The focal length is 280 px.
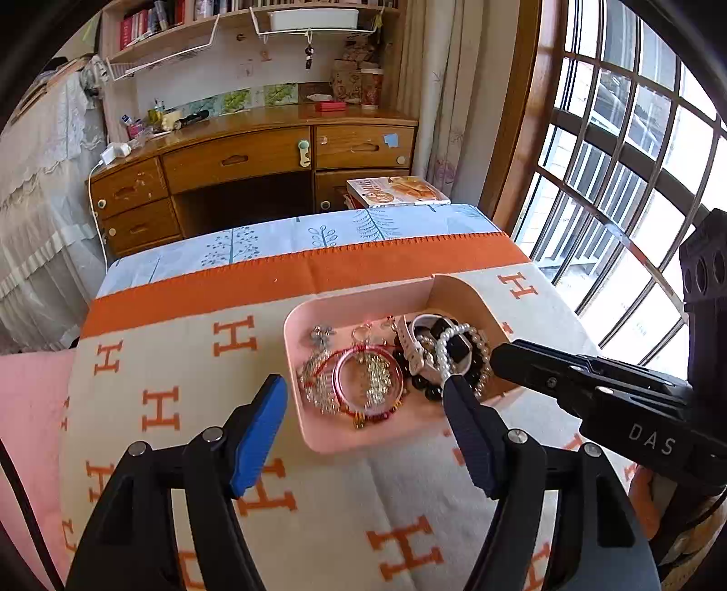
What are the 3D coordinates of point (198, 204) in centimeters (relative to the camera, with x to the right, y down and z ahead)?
(-63.1, -40.4, 89.2)

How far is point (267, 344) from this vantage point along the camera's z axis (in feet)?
0.83

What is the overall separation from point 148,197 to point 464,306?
98.5 centimetres

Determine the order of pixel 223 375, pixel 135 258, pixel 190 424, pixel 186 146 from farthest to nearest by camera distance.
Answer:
pixel 186 146 > pixel 135 258 > pixel 223 375 > pixel 190 424

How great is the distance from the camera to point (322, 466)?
0.18 meters

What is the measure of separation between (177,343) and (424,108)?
90.8 centimetres

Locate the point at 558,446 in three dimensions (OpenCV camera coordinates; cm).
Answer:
(18.5, 12.9, 19.0)

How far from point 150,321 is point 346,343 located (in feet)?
0.77

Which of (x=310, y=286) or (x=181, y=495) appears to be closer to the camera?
(x=181, y=495)

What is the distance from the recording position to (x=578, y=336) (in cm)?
27.7

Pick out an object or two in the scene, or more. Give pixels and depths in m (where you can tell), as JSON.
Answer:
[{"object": "book", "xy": [395, 191], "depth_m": 0.701}, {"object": "pearl bracelet", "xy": [460, 337]}, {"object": "blanket", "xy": [182, 355], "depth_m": 0.237}, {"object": "blue leaf-print sheet", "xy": [290, 237], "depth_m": 0.374}, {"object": "pink bangle", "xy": [367, 378]}, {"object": "barred window", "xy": [635, 181]}]

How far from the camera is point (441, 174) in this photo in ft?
2.90

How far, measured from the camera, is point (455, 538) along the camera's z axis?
146 millimetres

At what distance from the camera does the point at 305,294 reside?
0.980 ft

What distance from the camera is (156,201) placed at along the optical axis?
0.70 m

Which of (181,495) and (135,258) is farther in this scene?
(135,258)

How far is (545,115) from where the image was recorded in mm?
509

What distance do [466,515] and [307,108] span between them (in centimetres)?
120.0
